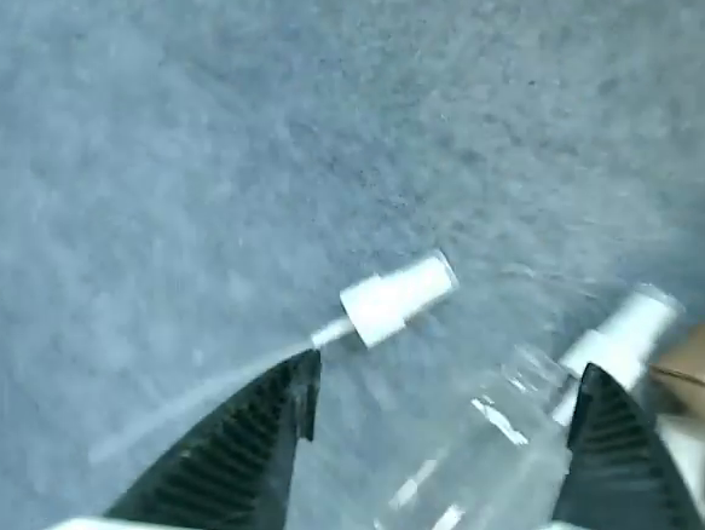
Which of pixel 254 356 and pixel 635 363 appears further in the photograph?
pixel 254 356

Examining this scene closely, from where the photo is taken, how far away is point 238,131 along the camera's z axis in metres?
0.228

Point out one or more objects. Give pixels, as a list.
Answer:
- clear bottle (480,454)

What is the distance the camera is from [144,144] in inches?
9.25

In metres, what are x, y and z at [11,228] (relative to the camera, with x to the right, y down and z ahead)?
(-0.149, -0.016, 0.244)

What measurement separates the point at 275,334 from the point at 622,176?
0.147m

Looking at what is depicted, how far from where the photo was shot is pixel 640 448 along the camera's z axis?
92 millimetres

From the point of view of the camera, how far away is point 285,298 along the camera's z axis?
222 mm

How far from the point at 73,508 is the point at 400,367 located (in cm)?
15.1

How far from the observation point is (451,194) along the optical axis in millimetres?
212

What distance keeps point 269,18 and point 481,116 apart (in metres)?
0.097

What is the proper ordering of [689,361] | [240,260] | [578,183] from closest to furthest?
[689,361]
[578,183]
[240,260]

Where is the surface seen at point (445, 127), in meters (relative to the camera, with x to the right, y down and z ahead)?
(0.037, -0.054, 0.213)

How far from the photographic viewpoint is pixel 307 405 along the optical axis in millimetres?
114

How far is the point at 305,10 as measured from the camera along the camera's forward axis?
0.737 feet

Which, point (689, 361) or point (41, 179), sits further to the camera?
point (41, 179)

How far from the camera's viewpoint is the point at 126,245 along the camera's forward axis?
23.5 centimetres

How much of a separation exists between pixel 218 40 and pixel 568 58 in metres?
0.141
